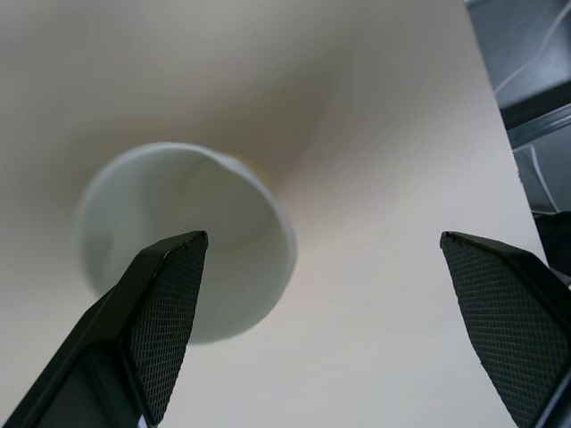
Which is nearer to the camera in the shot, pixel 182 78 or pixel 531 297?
pixel 531 297

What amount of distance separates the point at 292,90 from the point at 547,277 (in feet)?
0.530

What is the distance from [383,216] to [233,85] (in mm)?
121

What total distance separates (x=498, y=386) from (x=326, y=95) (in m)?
0.165

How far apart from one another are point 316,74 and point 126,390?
181 mm

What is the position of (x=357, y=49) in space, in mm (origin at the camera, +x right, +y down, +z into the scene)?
(40, -92, 194)

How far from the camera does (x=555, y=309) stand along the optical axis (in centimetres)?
6.2

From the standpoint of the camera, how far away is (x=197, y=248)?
96mm

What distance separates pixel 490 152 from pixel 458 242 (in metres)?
0.154

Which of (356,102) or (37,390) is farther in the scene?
(356,102)

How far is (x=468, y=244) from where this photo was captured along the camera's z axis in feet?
0.295

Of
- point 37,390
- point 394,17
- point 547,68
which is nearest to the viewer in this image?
point 37,390

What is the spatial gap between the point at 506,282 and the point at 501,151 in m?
0.177

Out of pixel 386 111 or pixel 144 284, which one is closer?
pixel 144 284

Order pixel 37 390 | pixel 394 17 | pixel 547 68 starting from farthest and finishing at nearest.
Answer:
pixel 547 68
pixel 394 17
pixel 37 390

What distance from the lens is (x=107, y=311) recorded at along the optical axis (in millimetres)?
62

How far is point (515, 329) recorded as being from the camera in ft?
0.234

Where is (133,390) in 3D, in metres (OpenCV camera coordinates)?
(-0.027, 0.031, 0.061)

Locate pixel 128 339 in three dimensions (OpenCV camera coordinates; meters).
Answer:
(-0.026, 0.021, 0.058)

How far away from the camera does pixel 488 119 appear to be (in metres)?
0.212

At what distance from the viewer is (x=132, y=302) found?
6.2 cm

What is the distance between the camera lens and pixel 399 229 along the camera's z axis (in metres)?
0.227

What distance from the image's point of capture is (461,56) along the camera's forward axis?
0.655ft
